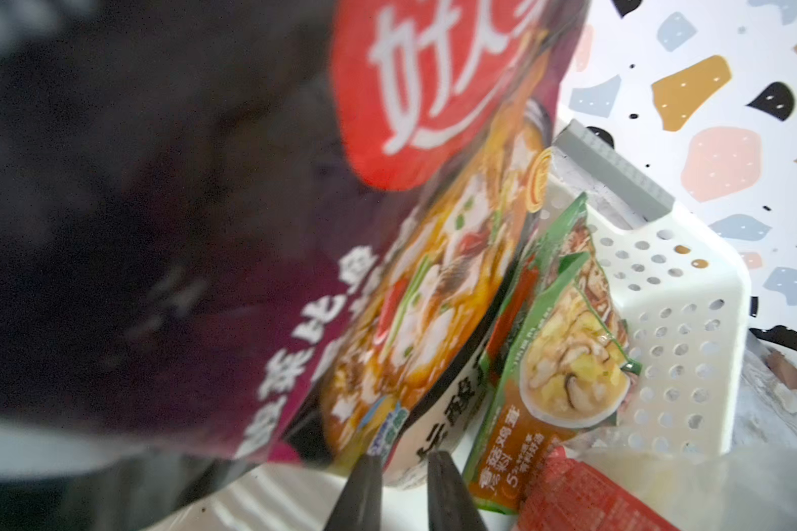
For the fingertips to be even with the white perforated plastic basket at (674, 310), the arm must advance six inches.
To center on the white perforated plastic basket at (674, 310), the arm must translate right.
